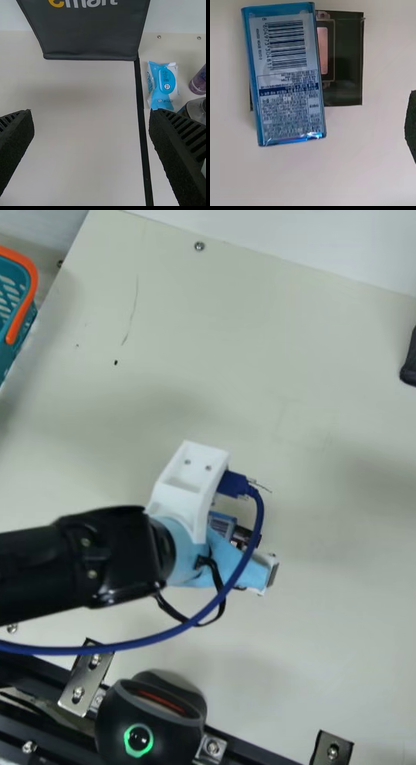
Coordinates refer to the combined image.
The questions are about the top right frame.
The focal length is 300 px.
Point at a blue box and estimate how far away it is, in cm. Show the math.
Location: (287, 76)
Opposite edges: (277, 4), (293, 142)
Size in the image = √((293 - 277)² + (142 - 4)²) = 139 px
True size ≈ 7.5 cm
Distance from the camera = focal length × true size / size in the image = 300 × 7.5 / 139 = 16.2 cm
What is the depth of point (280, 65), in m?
0.158
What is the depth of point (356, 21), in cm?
18.4
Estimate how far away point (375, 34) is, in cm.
18.8
